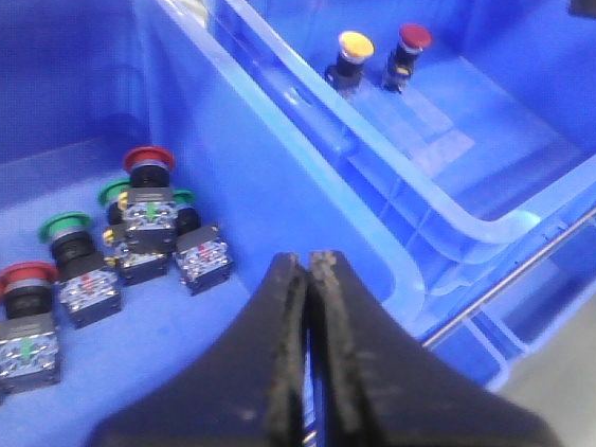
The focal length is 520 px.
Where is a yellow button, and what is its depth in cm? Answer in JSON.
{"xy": [358, 47], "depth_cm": 55.5}
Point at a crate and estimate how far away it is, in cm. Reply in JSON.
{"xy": [87, 70], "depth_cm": 41.9}
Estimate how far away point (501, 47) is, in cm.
68.7
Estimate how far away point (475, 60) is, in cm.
72.3
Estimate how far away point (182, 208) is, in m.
0.41
